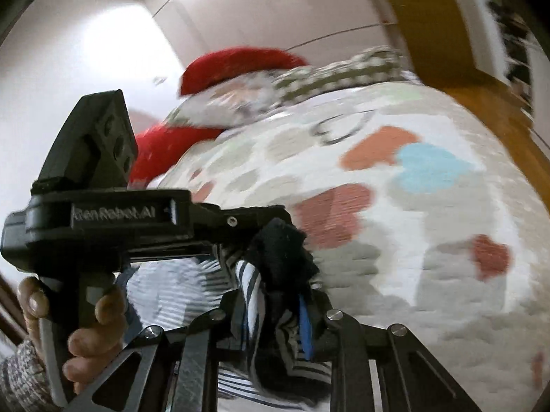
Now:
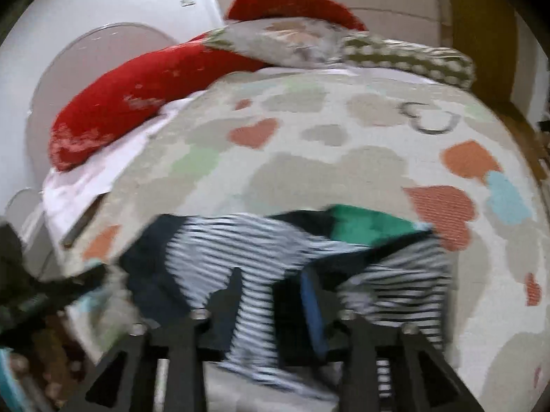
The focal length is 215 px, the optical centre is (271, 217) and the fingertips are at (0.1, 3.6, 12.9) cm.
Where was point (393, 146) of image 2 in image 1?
[295, 170]
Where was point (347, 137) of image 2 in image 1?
[258, 178]
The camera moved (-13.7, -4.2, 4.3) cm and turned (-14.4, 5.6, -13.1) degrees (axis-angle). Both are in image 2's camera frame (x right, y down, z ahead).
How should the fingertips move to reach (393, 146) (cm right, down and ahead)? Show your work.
In image 1: (295, 170)
Lens distortion: too large to triangulate
Depth by eye ≈ 24.7 cm
Right of the camera ≈ 16.7 cm
Down from the camera ≈ -9.7 cm
From the fingertips = (right, down, depth) - fingertips = (16.7, -9.7, 24.7) - (0.1, 3.6, 12.9) = (16.6, -13.3, 11.8) cm
Between the fingers? no
